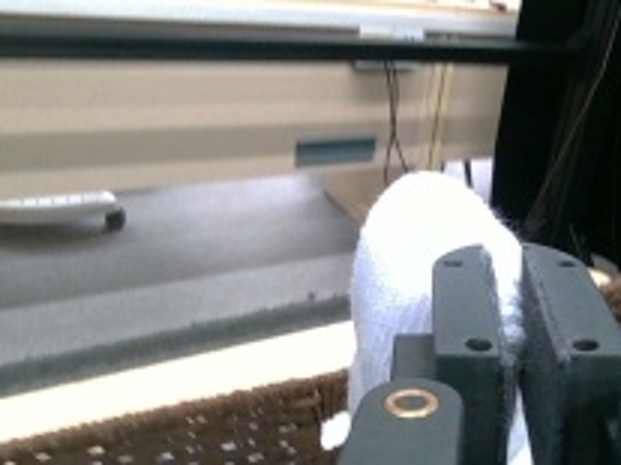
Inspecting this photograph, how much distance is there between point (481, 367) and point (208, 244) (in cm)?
188.2

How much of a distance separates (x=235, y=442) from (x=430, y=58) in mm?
1080

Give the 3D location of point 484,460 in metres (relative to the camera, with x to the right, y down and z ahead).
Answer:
(0.022, 0.028, 0.077)

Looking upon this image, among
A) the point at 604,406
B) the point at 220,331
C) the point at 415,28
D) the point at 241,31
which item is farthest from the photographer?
the point at 220,331

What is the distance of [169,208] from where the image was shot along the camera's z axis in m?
2.131

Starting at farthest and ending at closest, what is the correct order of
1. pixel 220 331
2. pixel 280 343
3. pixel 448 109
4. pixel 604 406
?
pixel 448 109
pixel 220 331
pixel 280 343
pixel 604 406

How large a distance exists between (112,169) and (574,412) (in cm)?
143.8

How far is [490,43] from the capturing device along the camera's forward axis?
4.374 feet

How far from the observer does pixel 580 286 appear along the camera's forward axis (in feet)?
0.295

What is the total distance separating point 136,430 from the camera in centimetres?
27.8

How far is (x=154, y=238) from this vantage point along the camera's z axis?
195.4 cm

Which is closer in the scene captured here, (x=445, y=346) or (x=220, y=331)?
(x=445, y=346)

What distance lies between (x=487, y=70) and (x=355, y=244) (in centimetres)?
64.2

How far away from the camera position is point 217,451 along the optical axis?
0.300 metres

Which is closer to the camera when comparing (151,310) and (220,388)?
(220,388)

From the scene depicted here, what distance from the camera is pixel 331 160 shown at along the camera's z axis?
5.329 feet

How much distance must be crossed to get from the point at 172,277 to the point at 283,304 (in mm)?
305

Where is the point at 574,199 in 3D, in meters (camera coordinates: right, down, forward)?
(0.633, -0.082, 1.489)

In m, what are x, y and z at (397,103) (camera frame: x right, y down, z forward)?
(0.219, -0.318, 1.615)

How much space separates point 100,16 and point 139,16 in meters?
0.063

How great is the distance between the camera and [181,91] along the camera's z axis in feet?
4.647

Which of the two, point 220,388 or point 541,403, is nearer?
point 541,403

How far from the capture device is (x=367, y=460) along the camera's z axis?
0.200ft
